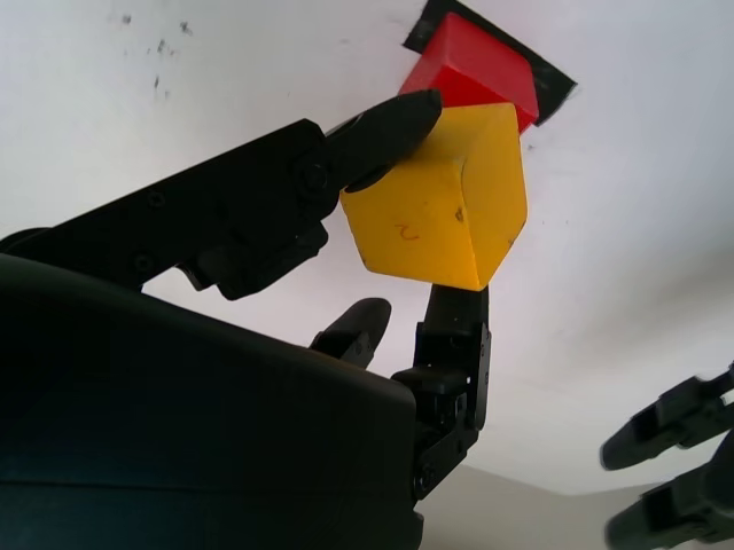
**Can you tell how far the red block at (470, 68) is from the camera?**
approximately 0.183 m

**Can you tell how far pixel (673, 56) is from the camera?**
approximately 0.207 m

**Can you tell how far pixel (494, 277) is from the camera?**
approximately 0.361 m

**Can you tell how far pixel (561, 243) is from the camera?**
approximately 0.319 m

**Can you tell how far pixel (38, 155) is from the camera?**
approximately 0.309 m

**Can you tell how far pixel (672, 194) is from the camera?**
approximately 0.270 m

